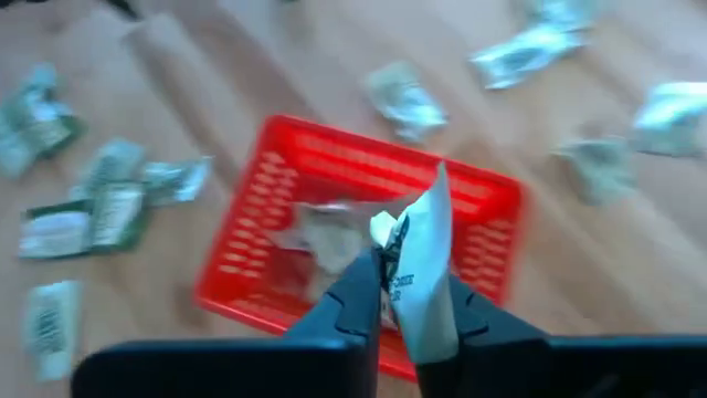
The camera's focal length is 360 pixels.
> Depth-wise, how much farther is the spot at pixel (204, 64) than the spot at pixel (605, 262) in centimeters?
5.4 centimetres
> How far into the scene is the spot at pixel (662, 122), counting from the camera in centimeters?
25.3 centimetres
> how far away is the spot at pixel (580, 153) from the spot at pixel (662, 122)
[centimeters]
7.1 centimetres
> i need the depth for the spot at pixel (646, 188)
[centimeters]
24.5 centimetres
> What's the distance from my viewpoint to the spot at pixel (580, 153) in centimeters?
24.2 centimetres
